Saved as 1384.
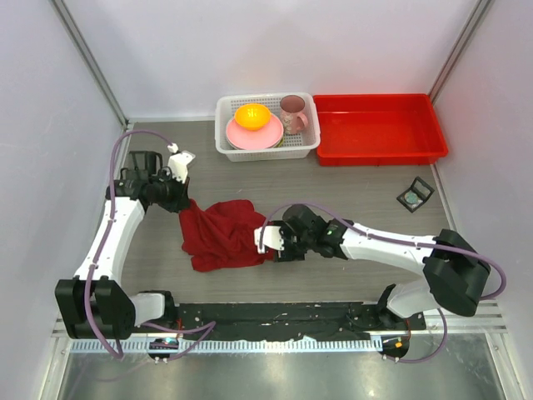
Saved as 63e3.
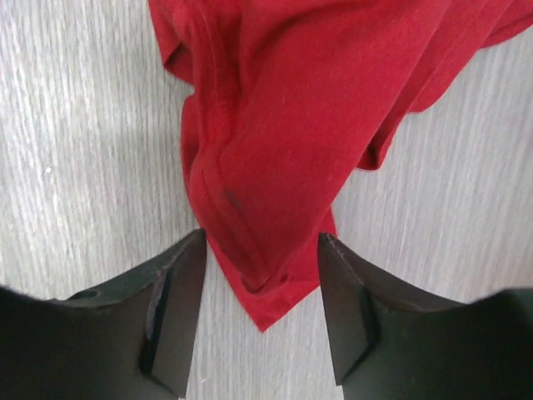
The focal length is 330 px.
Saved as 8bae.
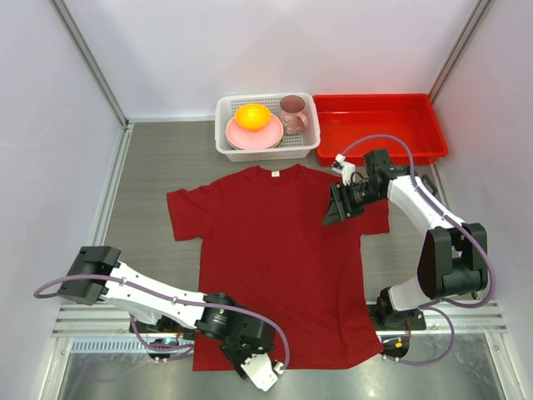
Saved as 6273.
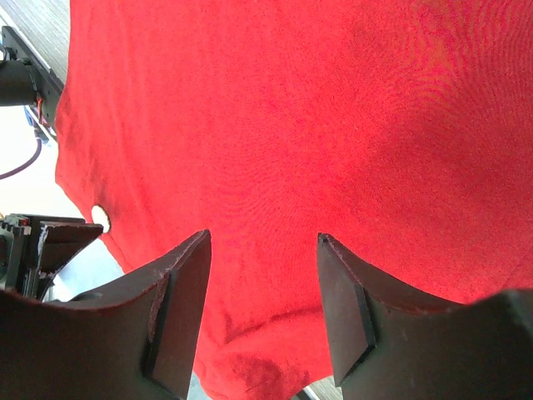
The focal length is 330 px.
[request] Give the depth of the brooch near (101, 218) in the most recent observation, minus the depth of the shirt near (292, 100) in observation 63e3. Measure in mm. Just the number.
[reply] 351
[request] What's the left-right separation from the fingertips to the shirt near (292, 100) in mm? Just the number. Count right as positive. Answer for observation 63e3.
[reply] 12
